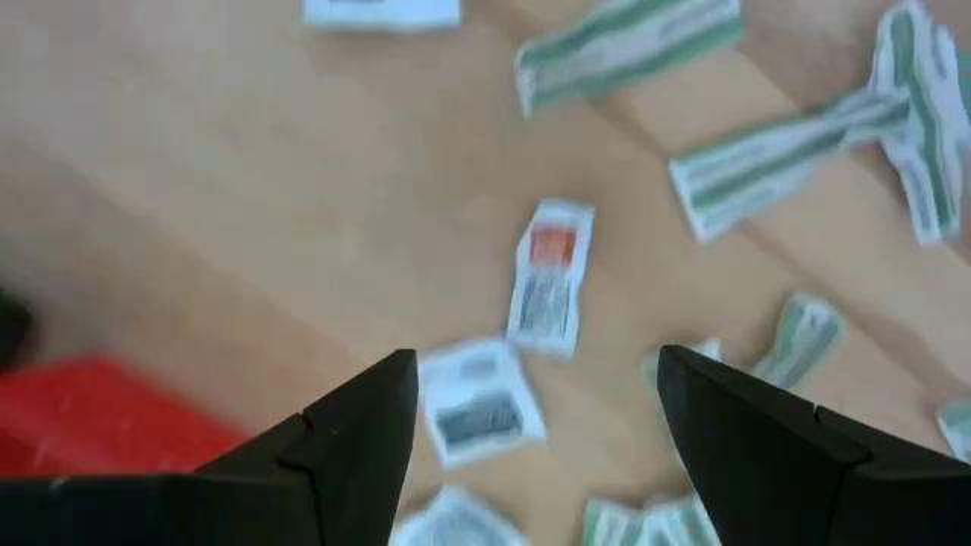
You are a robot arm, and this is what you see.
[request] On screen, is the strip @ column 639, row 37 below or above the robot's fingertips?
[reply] above
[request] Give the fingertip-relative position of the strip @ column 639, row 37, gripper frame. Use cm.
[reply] right by 4.2, then up by 7.6, then forward by 9.4
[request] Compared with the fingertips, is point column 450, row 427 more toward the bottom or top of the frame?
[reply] bottom
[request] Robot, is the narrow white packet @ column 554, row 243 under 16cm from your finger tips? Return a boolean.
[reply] true
